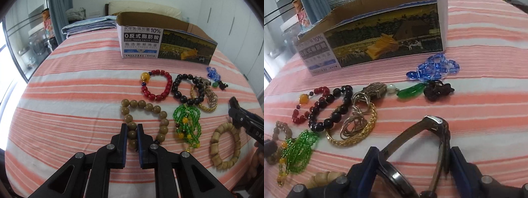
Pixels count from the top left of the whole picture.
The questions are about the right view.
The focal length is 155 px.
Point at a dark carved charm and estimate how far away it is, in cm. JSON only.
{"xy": [438, 90], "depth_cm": 16.5}
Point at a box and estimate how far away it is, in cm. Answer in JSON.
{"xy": [376, 34], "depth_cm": 20.9}
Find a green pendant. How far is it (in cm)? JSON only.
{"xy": [410, 91], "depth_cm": 17.7}
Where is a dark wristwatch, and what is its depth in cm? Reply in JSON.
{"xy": [416, 160], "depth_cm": 12.6}
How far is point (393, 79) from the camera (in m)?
0.206
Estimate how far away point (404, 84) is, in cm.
19.5
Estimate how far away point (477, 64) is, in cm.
19.6
